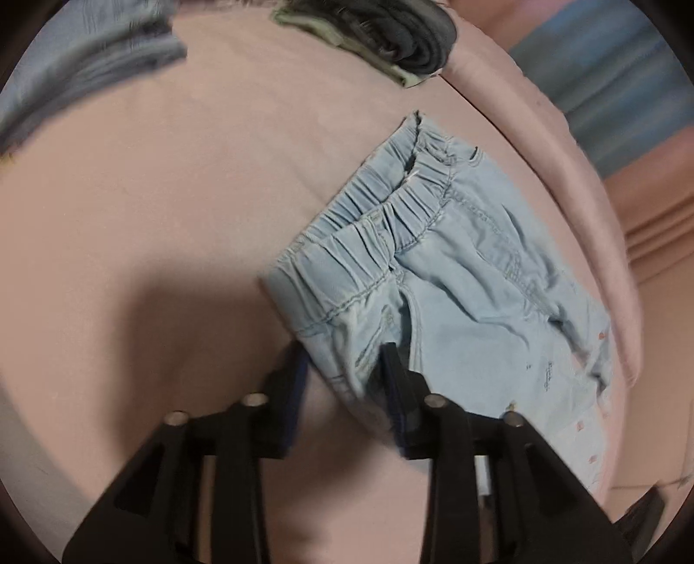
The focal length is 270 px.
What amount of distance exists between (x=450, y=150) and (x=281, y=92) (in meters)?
0.14

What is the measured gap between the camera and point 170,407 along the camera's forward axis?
8.2 centimetres

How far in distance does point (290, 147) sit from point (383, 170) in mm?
61

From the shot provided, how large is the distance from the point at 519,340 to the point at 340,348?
0.461 ft

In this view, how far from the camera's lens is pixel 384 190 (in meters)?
0.15

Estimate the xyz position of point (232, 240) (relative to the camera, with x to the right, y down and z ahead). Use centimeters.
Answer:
(-5.5, -2.1, 11.8)

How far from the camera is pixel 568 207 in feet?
1.18

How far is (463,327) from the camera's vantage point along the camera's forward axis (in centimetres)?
14.5

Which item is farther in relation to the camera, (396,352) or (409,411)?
(396,352)

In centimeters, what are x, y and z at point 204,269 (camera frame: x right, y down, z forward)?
(-6.4, -0.7, 10.8)

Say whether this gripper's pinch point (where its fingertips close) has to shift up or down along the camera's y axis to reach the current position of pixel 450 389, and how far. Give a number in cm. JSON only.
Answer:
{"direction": "down", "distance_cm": 2.3}

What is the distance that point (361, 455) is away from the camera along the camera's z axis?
0.11m

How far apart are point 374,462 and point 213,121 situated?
0.22 metres

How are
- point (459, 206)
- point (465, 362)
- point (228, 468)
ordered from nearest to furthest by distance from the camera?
point (228, 468) → point (465, 362) → point (459, 206)

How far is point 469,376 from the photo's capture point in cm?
13.7

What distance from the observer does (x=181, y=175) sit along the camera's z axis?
0.380 feet

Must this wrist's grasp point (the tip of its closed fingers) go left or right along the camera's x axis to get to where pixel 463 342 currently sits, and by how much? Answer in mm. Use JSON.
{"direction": "right", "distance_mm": 67}

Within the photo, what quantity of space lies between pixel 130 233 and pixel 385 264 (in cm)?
12.8

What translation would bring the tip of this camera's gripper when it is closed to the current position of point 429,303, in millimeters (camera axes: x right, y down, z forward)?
(44, -25, 9)

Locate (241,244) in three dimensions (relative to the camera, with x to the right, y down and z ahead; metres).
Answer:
(-0.051, -0.019, 0.119)

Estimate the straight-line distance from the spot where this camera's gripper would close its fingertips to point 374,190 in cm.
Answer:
9.1

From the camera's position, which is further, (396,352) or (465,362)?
(465,362)

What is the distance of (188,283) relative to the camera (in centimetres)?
10.2

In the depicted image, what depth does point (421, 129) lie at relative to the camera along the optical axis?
0.580 ft

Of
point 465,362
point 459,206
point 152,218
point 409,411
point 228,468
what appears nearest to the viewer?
point 228,468

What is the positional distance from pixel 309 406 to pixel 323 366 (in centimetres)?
2.1

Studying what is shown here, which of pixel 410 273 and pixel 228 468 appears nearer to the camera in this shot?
pixel 228 468
